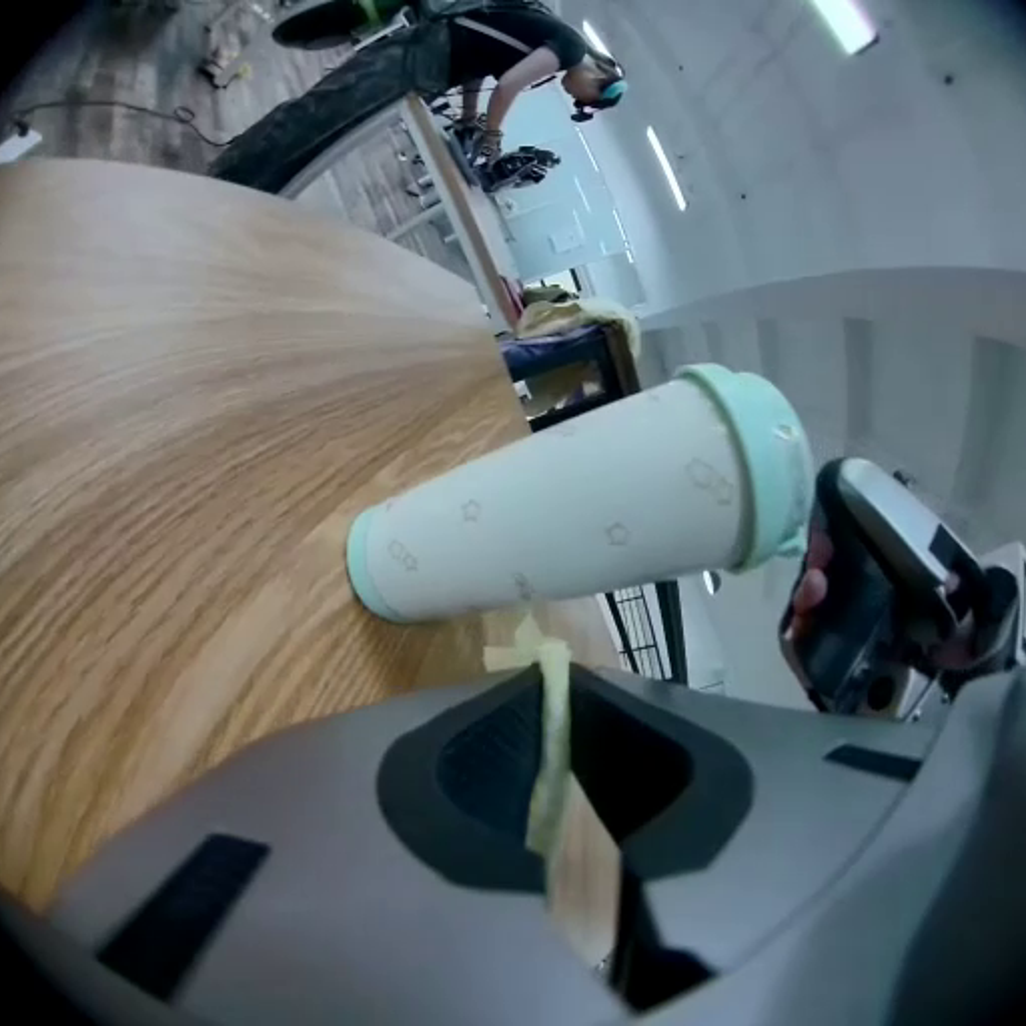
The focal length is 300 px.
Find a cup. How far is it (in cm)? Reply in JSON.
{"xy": [568, 526], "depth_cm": 9.9}
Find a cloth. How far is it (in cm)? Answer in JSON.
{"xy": [588, 315], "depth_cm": 61.4}
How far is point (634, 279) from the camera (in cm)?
390.7
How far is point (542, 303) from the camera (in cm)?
62.4
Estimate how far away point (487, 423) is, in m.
0.370
